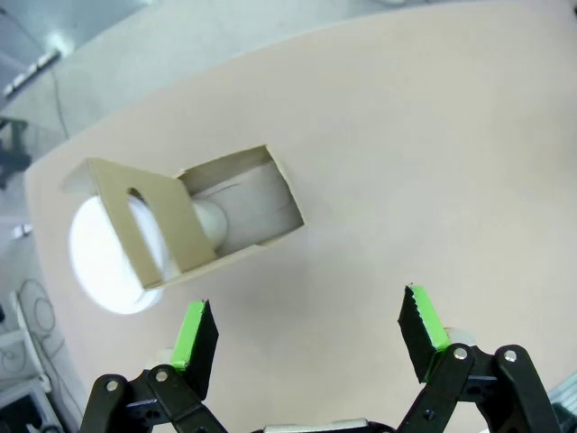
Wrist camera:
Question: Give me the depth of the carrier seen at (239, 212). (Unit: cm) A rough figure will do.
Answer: 38 centimetres.

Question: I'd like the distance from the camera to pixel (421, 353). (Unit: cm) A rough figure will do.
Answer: 11 centimetres.

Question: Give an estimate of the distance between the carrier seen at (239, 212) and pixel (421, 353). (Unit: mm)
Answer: 296 millimetres.

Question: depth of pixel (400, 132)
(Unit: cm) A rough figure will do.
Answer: 36 centimetres.

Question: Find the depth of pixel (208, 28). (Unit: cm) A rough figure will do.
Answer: 132 centimetres.

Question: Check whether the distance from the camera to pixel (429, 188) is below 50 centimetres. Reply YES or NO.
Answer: YES.

